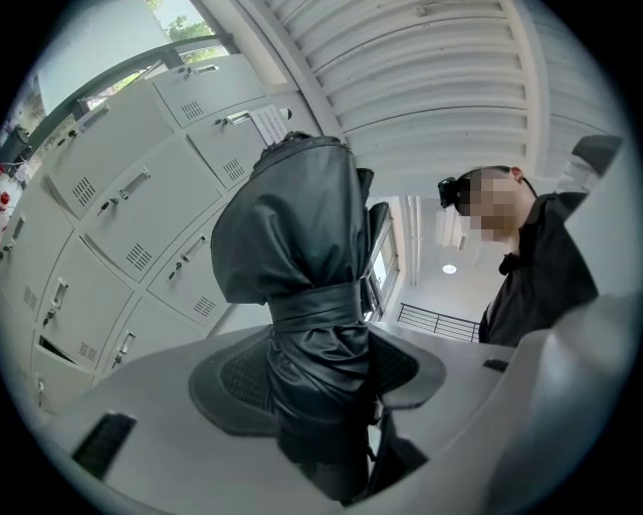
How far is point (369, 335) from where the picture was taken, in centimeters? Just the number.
9.6

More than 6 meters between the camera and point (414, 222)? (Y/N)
N.

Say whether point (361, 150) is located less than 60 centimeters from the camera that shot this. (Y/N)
N.

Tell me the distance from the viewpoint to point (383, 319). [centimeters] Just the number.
513.0

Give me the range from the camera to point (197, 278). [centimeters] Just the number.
45.9

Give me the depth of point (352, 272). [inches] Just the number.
4.0

